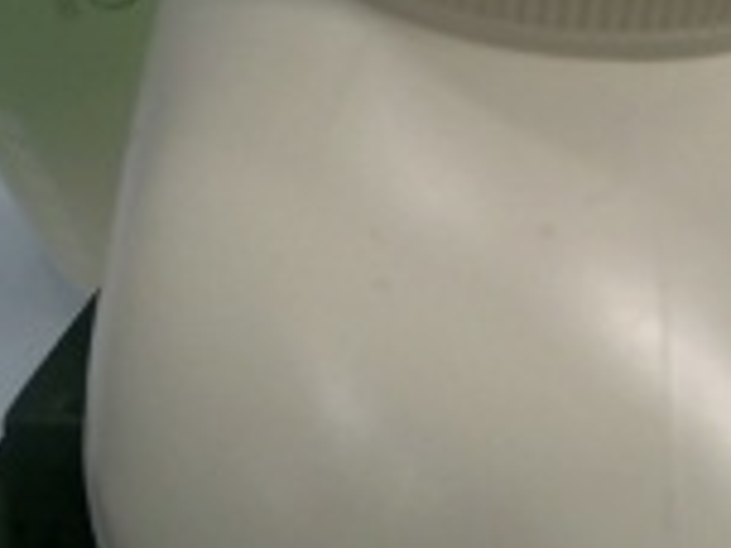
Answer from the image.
Distance, the spot at (x=281, y=329) to the spot at (x=699, y=223)?
A) 1 inch
B) 2 inches
C) 6 inches
D) 3 inches
Answer: A
Determine whether the spot at (x=204, y=305) is positioned farther from the camera than the spot at (x=55, y=151).
A) Yes
B) No
Answer: B
Is the separation between the spot at (x=699, y=223) and the camera under 1.1 inches?
A) Yes
B) No
Answer: B
Which of the two, the spot at (x=699, y=117) or the spot at (x=50, y=228), is further from the camera?
A) the spot at (x=699, y=117)
B) the spot at (x=50, y=228)
Answer: B
Based on this photo, what's the distance between the spot at (x=50, y=228) and the spot at (x=204, y=305)?
A) 15 inches
B) 7 inches
Answer: B
The spot at (x=483, y=300): more than 1.3 inches from the lens or not?
A) Yes
B) No
Answer: A
